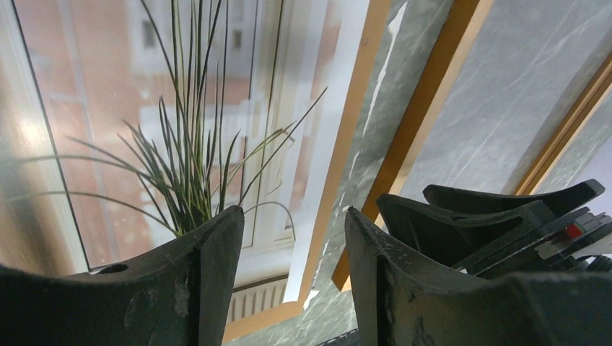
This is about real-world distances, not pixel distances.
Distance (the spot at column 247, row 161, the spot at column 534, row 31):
29.5 centimeters
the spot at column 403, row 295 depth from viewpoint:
6.3 centimeters
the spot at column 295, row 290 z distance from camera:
32.4 centimeters
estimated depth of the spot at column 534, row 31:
29.0 centimeters
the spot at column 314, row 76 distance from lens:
19.9 centimeters
